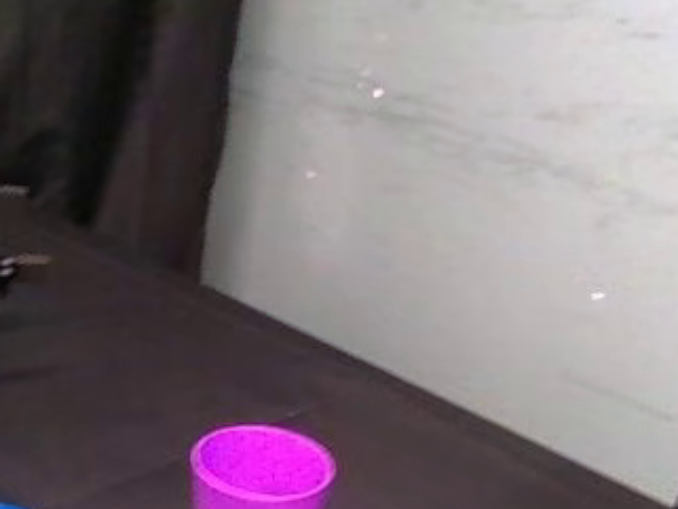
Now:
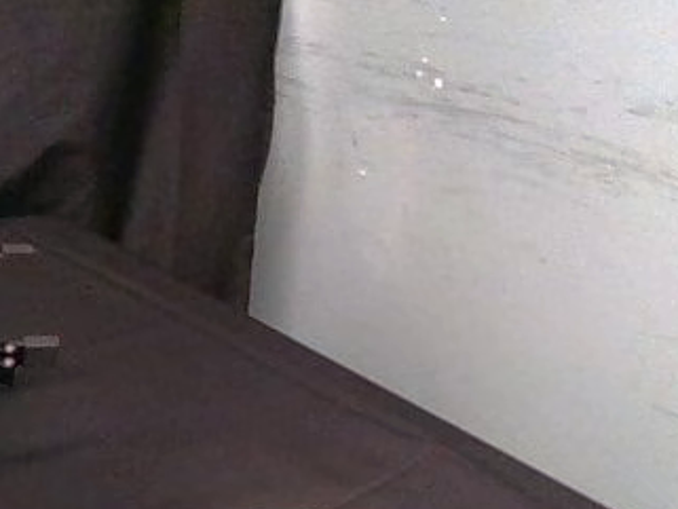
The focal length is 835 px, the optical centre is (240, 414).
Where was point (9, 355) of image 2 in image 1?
[6, 267]
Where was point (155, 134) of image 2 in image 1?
[124, 132]
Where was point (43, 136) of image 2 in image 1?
[22, 127]
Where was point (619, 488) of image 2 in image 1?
hidden
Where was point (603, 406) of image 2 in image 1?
[518, 377]
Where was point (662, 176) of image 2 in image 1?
[565, 171]
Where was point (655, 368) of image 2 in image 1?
[562, 340]
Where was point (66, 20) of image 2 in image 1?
[48, 23]
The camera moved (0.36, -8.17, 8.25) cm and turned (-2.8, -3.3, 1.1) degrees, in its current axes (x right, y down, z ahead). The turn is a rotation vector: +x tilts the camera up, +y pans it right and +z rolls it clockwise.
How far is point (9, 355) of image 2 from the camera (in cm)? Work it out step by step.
Match in image 1: (6, 267)
Lens distortion: small
With the camera's turn undone = (6, 267) rotated by (2.8, 3.3, -1.1) degrees = (52, 231)
Parallax in y = 231 - 355 = -124 px
Pixels from centre = 231 - 414 = -183 px
Depth = (focal length * move down - pixels from centre * move ahead) / parallax = (835 * (-8.17) - (-183) * 8.25) / (-124) = (-6821.95 - (-1509.75)) / (-124) = -5312.2 / (-124) = 42.8 cm
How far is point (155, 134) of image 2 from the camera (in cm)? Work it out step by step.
Match in image 1: (124, 132)
Lens distortion: small
With the camera's turn undone = (124, 132) rotated by (2.8, 3.3, -1.1) degrees = (165, 90)
Parallax in y = 90 - 134 = -44 px
Pixels from centre = 90 - 414 = -324 px
Depth = (focal length * move down - pixels from centre * move ahead) / parallax = (835 * (-8.17) - (-324) * 8.25) / (-44) = (-6821.95 - (-2673)) / (-44) = -4148.95 / (-44) = 94.3 cm
